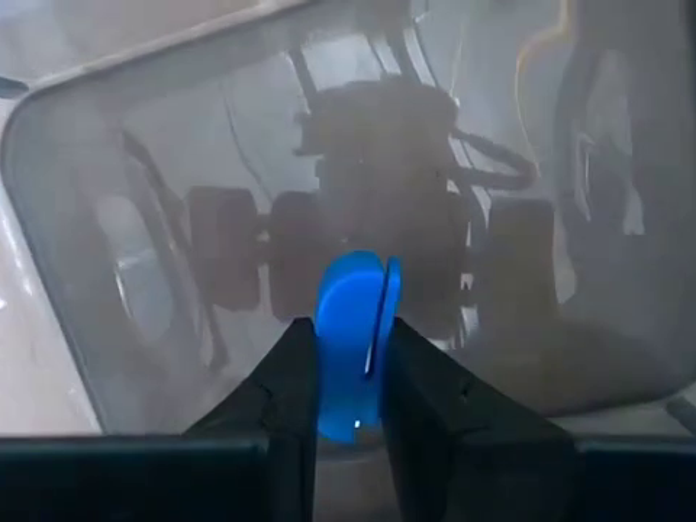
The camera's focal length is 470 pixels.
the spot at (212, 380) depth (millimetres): 138
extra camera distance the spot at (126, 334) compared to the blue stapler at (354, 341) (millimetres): 40
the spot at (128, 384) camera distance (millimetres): 139
